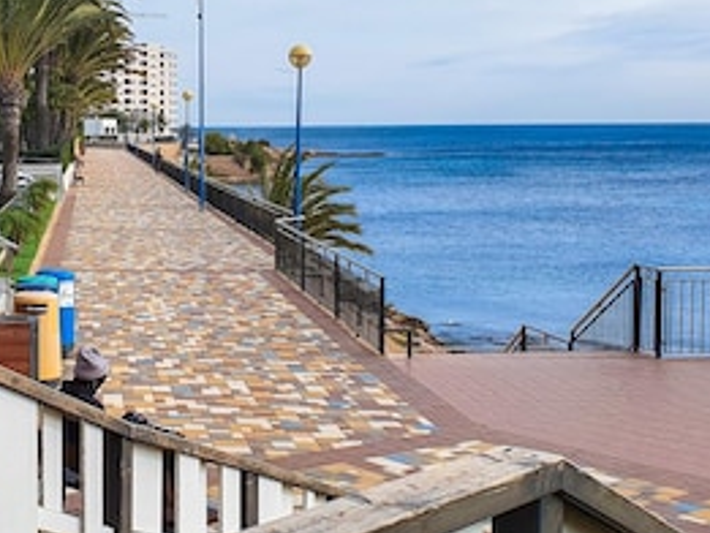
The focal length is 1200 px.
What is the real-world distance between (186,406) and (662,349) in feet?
20.1

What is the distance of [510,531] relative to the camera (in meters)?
1.99

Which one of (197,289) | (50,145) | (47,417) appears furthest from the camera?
(50,145)

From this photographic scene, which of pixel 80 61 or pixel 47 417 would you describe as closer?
pixel 47 417

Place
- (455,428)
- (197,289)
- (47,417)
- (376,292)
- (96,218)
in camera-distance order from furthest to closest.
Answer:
(96,218) → (197,289) → (376,292) → (455,428) → (47,417)

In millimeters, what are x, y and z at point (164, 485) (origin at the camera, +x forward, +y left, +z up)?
(4012, 643, -737)

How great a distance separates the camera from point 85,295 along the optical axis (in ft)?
55.6

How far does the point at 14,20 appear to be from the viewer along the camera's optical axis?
27.4 metres

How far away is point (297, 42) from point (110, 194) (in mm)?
18417

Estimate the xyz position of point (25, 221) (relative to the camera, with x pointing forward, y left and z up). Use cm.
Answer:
(2163, 611, 83)

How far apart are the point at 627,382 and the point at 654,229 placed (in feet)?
195

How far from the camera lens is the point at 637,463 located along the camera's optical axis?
372 inches

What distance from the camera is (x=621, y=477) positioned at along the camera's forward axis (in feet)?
29.5

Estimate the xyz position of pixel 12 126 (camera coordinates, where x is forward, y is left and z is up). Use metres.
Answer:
(29.59, 8.74, 3.58)

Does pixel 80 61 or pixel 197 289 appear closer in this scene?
pixel 197 289

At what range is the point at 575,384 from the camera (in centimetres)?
1245

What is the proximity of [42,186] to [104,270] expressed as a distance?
9.70 m

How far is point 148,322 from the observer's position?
48.6 ft

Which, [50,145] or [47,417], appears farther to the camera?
[50,145]

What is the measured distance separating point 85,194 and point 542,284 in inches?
745

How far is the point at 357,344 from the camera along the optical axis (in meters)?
14.1

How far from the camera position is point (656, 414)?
11.1 metres

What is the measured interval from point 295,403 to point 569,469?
9037 mm
